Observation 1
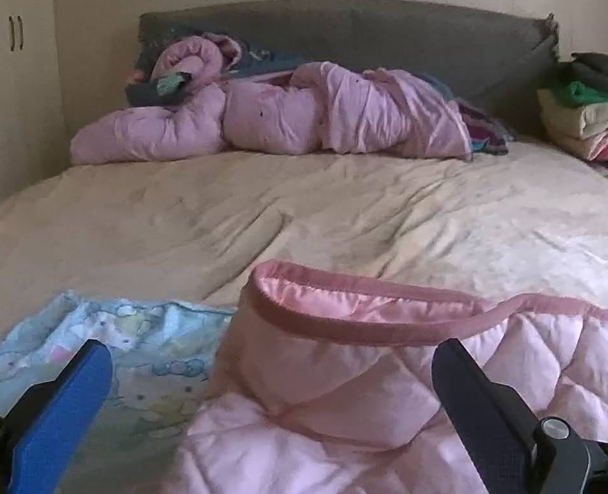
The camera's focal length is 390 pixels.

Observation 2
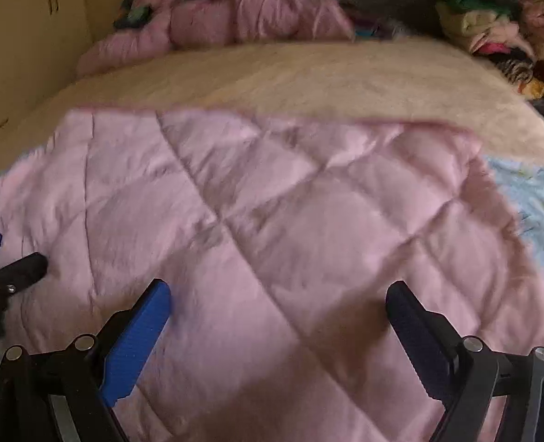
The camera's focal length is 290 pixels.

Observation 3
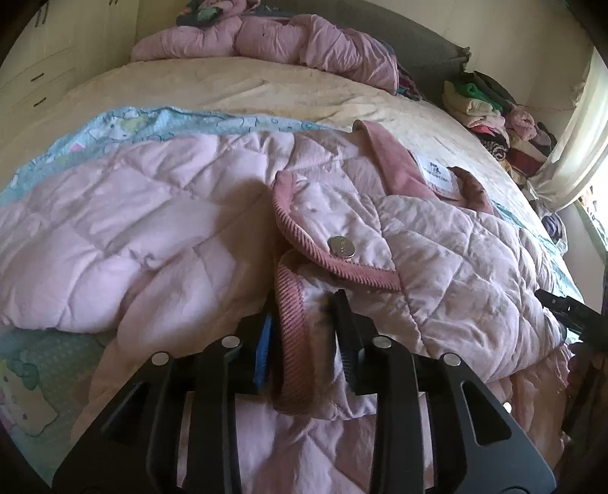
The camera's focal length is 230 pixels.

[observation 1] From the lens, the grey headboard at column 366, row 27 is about 1.606 meters away.
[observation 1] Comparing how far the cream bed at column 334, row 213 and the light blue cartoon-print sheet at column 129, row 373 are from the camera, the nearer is the light blue cartoon-print sheet.
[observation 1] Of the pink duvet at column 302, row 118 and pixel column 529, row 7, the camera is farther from pixel column 529, row 7.
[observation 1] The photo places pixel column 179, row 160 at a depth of 1.199 meters.
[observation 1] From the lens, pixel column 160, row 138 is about 1.164 meters away.
